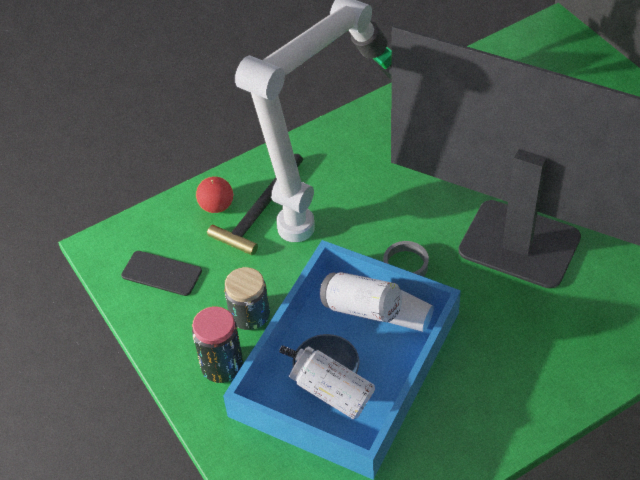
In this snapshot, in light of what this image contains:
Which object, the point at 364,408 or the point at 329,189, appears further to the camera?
the point at 329,189

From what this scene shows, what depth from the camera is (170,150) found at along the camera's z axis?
352.2 cm

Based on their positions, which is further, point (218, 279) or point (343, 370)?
point (218, 279)

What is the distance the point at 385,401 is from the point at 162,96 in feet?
6.264

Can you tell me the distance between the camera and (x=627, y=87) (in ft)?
8.407

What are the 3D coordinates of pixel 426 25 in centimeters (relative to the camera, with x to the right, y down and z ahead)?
(37.1, -74.8, 384.5)

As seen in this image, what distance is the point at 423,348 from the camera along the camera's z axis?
2048mm

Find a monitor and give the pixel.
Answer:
[517, 151]

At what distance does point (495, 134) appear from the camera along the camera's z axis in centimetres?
207.8

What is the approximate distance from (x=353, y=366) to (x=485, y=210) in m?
0.484

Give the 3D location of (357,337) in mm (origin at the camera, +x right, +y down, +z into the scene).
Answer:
(73, 191, 2157)

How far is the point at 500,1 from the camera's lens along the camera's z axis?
390.7 centimetres

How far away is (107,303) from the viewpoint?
2240 mm

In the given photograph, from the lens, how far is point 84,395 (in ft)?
9.723

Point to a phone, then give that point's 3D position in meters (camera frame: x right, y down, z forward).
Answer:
[161, 273], at (-0.327, 0.069, 2.272)

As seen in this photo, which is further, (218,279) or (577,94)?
(218,279)

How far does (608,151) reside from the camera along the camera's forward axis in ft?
6.482

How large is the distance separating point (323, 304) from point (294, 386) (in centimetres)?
16.7

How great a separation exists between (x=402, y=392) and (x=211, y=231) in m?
0.578
